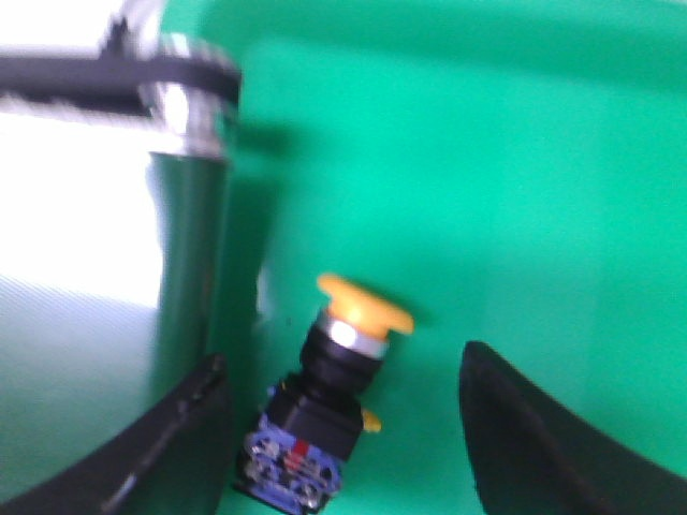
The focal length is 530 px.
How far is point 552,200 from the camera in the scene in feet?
0.73

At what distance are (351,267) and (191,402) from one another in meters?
0.13

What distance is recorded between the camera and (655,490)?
63 mm

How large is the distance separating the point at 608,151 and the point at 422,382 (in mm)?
123

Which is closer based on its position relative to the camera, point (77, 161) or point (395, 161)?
point (77, 161)

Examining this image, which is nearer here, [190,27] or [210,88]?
[210,88]

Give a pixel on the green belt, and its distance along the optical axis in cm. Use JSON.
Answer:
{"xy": [483, 161], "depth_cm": 22.0}

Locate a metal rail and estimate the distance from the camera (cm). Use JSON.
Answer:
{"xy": [191, 116], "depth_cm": 14.6}

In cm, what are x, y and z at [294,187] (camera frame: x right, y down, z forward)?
(-1.8, -2.3, 21.2)

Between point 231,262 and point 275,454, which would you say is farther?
point 231,262

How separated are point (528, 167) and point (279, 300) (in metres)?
0.12

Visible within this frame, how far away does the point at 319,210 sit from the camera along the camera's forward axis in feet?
0.70

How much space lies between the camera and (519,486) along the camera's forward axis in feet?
0.28

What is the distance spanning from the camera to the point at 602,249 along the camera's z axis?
220 millimetres

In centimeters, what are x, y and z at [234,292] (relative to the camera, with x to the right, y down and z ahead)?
(-4.1, 1.9, 20.7)

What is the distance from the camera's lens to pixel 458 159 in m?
0.22

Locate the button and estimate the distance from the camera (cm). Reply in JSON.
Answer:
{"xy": [327, 402], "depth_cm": 18.2}

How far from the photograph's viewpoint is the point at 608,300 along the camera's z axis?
219mm

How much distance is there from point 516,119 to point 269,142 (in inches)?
4.05

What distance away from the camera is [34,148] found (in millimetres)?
142
